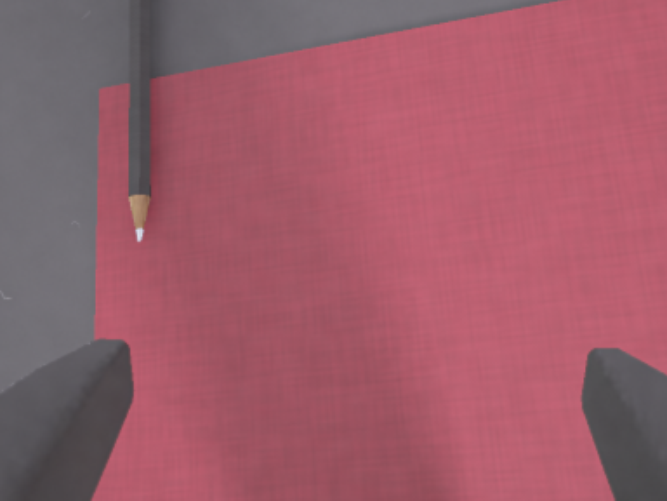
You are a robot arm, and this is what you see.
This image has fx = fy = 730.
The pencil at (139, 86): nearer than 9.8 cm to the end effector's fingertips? No
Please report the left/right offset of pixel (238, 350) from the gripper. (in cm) Left: 3.6 cm
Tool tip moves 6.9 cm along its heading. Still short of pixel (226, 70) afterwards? Yes
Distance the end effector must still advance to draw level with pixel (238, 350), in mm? 91 mm
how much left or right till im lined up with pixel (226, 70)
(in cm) Left: 4.3 cm
